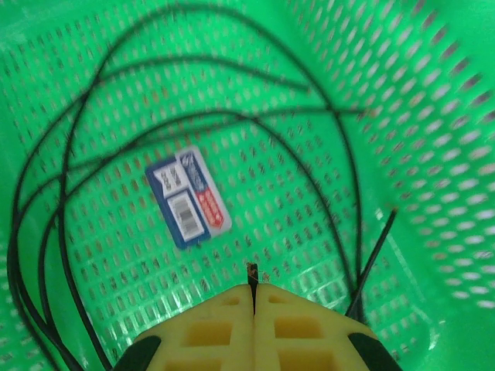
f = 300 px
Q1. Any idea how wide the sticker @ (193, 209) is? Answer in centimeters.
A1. 3.5 centimeters

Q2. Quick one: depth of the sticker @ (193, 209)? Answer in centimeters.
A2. 17.6 centimeters

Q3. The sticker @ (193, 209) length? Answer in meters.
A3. 0.053 meters

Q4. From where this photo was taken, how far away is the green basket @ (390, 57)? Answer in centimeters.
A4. 13.8 centimeters

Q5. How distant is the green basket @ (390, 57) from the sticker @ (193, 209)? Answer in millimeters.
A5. 128 millimeters

